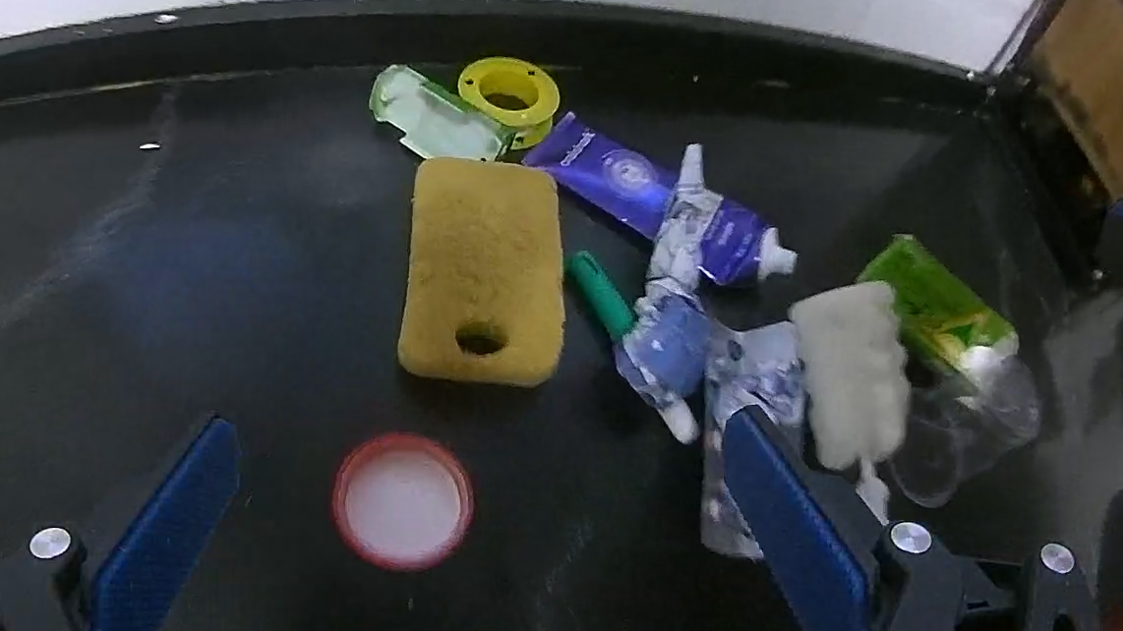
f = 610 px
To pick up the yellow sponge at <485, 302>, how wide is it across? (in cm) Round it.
6 centimetres.
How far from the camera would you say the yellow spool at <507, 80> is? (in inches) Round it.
13 inches.
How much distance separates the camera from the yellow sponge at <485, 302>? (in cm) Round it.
23 centimetres.
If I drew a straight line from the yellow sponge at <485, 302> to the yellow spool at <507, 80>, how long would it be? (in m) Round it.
0.15 metres.
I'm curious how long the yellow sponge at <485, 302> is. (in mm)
86 millimetres.
